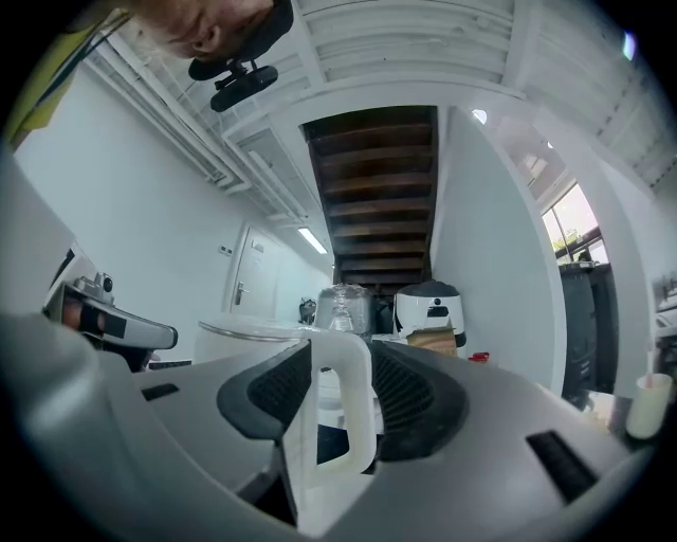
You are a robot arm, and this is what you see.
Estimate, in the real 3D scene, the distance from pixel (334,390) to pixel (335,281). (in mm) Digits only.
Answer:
1822
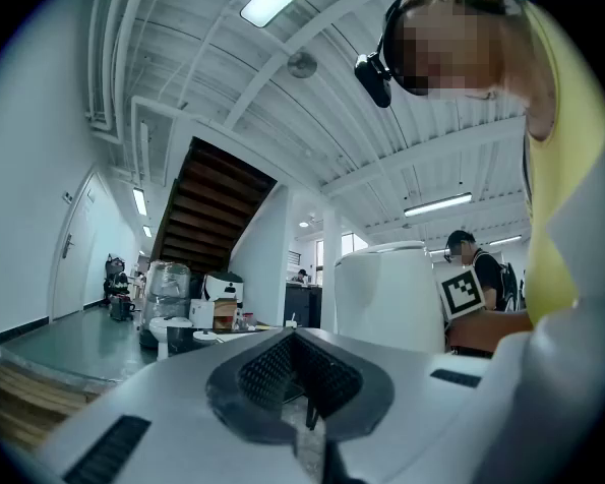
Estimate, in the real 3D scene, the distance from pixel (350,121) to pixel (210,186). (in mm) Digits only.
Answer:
2018
